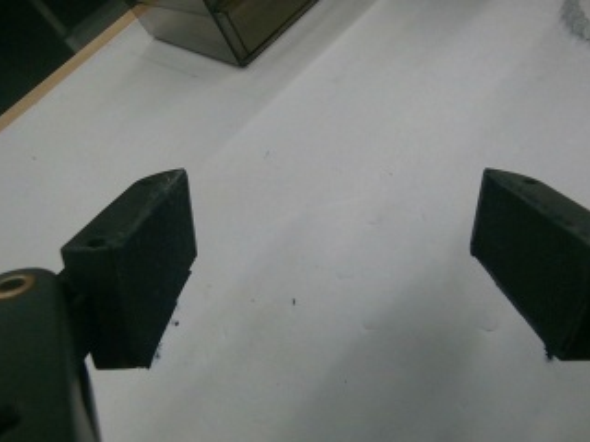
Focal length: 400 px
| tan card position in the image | tan card not found |
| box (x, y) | <227, 28> |
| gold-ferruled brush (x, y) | not in view |
